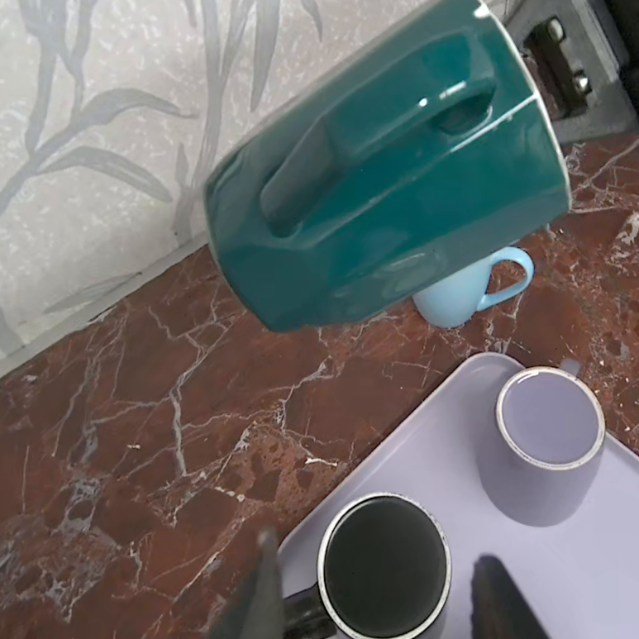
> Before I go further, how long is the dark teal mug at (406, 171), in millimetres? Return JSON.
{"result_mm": 112}
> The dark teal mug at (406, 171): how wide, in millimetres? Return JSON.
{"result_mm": 70}
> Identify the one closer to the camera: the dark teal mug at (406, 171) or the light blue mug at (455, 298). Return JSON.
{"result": "dark teal mug"}
